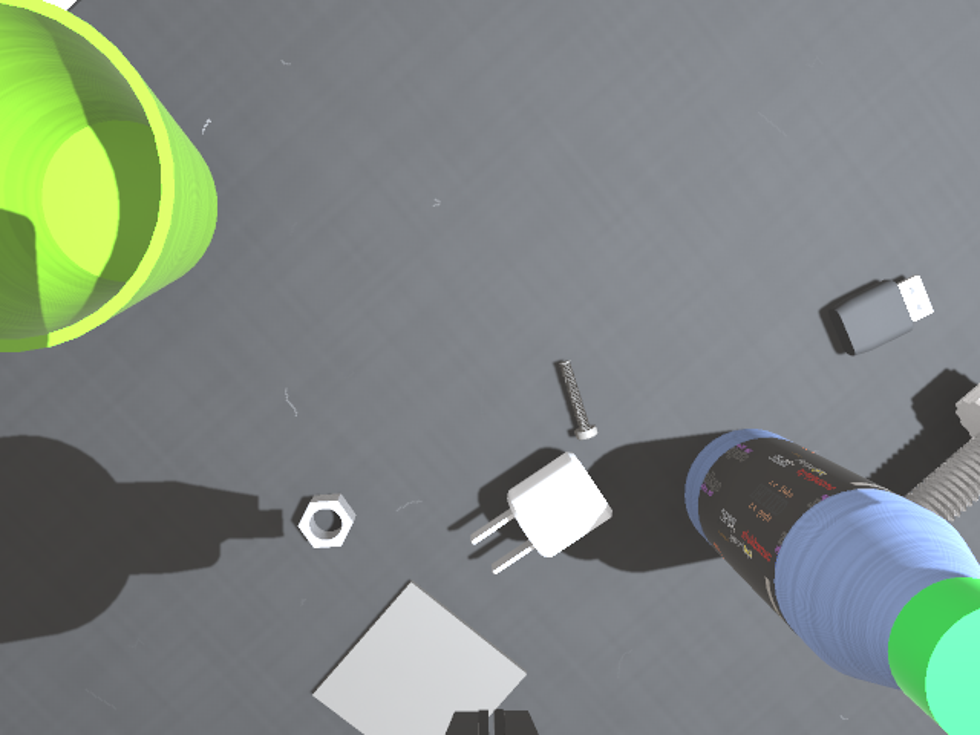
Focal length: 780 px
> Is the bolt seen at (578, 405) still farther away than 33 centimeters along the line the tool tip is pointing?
no
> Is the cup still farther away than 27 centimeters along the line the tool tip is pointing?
no
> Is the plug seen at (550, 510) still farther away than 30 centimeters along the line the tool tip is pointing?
no
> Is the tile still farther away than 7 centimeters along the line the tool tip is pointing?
yes
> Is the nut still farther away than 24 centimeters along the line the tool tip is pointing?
no
